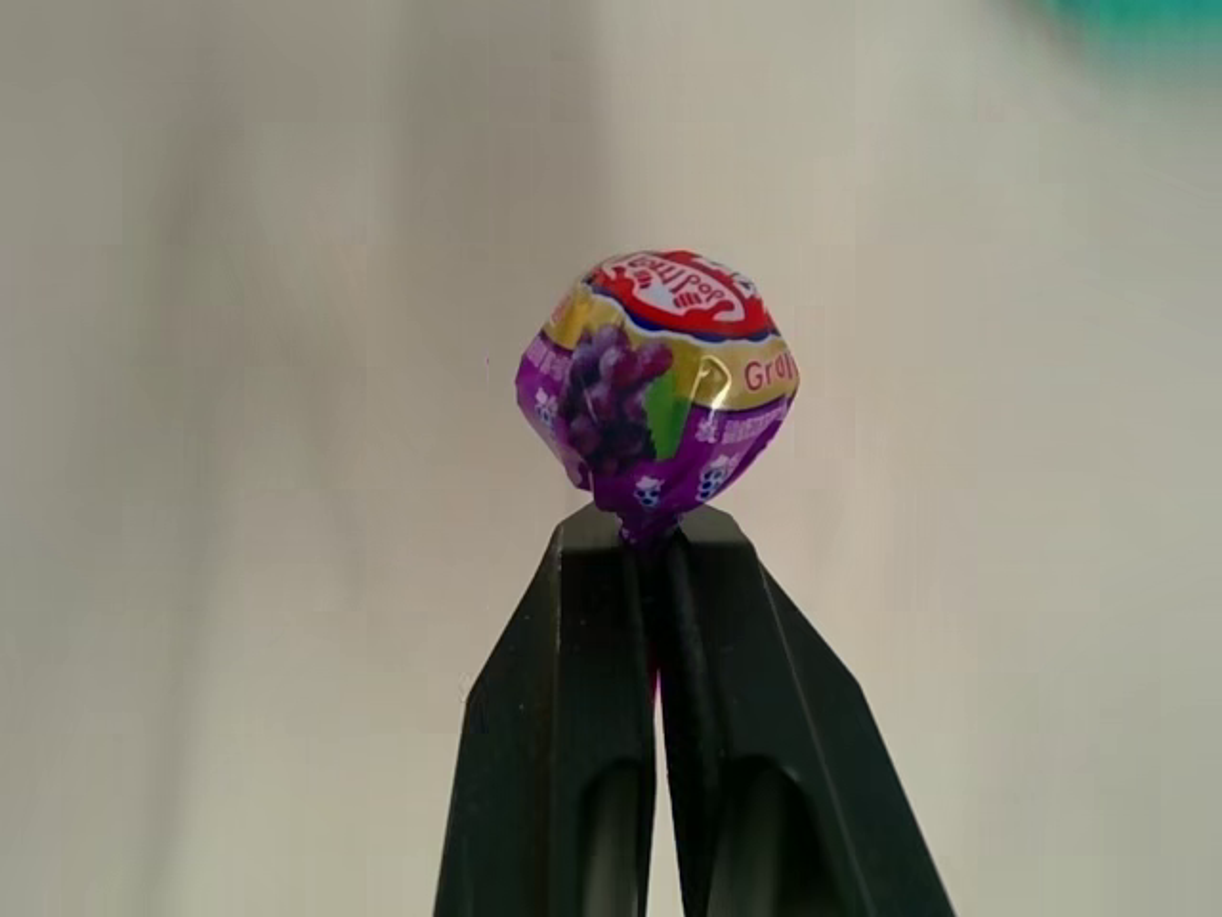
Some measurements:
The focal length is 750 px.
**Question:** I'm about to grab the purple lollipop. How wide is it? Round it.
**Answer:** ~1 in.

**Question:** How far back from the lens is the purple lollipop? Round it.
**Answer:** ~3 in.

